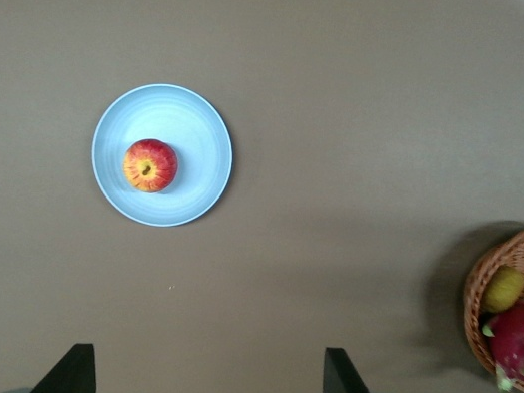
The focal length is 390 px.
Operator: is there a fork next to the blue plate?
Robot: No, no fork there.
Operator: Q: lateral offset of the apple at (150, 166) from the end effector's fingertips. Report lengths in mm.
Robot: Left by 99 millimetres
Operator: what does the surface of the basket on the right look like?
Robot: It has a woven, wicker-like texture with a braided-looking rim.
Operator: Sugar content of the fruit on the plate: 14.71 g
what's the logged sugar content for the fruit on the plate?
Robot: 14.71 g
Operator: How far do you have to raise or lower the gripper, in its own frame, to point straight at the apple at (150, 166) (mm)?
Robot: Up by 105 millimetres
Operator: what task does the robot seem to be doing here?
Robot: It looks like a pick-and-place task moving fruit between the basket and the plate.
